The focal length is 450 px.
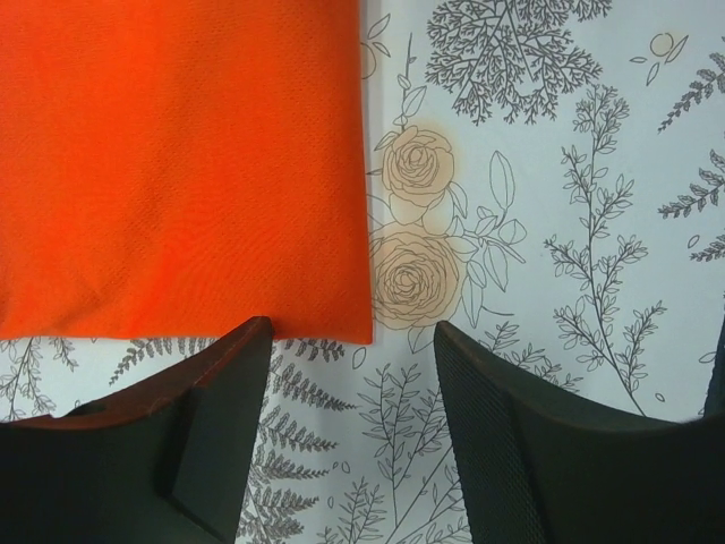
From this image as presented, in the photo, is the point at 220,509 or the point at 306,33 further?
the point at 306,33

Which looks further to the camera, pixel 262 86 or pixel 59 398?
pixel 59 398

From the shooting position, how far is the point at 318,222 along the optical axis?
160mm

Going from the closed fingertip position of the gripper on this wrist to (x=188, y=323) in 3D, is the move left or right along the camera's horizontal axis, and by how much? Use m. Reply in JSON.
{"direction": "left", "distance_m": 0.062}

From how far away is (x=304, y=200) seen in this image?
15.8 centimetres

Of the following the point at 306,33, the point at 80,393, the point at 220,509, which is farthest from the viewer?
the point at 80,393

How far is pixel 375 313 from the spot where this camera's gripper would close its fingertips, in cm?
2.2

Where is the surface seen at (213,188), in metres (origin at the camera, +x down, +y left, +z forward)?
(-0.031, 0.050, 0.159)

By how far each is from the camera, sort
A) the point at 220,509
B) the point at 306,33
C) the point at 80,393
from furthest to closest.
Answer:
the point at 80,393 > the point at 306,33 > the point at 220,509

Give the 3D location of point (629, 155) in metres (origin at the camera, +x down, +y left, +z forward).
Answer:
(-0.042, -0.096, 0.153)

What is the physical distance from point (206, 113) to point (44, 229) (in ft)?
0.250

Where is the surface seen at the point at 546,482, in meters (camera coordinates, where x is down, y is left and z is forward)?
(0.029, -0.027, 0.061)

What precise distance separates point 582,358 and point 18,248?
21.7cm

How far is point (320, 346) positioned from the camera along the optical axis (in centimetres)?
17.3

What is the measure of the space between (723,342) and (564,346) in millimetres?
55

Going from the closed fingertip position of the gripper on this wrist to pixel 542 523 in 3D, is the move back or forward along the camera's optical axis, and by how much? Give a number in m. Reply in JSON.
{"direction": "back", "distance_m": 0.082}

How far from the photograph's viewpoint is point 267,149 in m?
0.156

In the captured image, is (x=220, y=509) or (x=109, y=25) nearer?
(x=220, y=509)

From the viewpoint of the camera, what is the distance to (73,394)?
0.186 meters

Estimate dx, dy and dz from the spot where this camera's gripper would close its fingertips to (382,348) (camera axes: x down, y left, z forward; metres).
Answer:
(0.010, -0.012, 0.021)

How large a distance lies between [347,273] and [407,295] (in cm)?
2.4

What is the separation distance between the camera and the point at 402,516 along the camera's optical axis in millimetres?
179

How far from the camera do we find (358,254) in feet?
0.533

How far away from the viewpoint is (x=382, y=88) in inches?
6.24

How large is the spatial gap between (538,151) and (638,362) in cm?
8.5

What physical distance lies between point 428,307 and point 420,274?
1.3 cm

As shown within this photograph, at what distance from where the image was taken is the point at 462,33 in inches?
6.04
